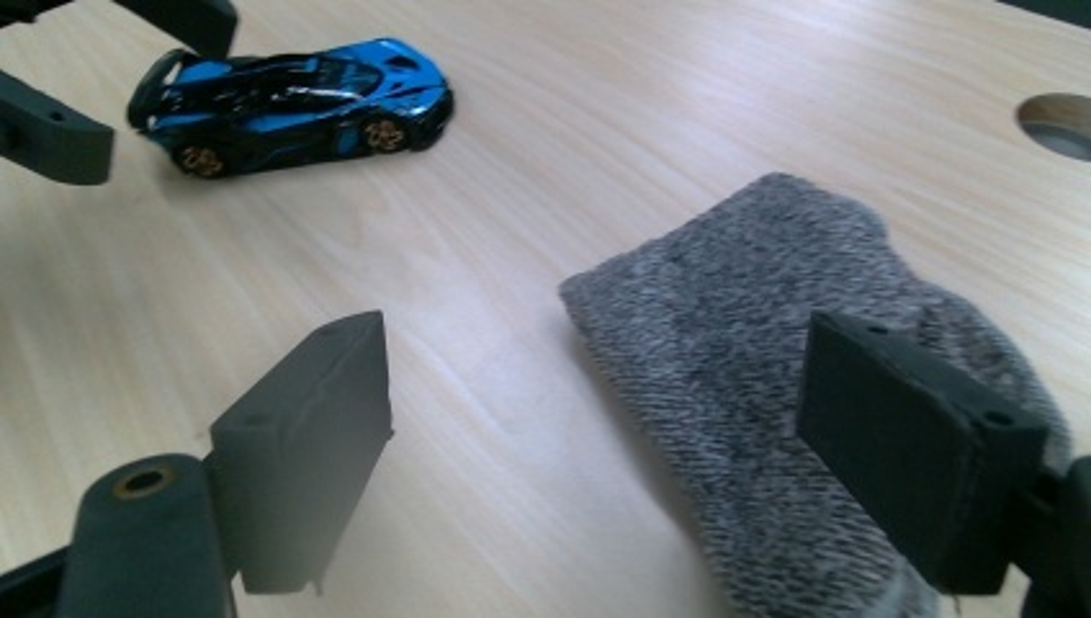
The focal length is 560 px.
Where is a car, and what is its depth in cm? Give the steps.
Pixel: (243, 114)
Edge pixels: (127, 117), (451, 100)
Size in the image = √((451 − 127)² + (117 − 100)²) = 324 px
Real size ≈ 15.2 cm
Distance = focal length × real size ÷ size in the image = 560 × 15.2 ÷ 324 = 26.3 cm
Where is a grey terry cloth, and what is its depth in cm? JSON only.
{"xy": [690, 310], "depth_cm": 18.0}
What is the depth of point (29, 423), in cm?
20.8
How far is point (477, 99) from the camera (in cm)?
29.9
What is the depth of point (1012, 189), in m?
0.235
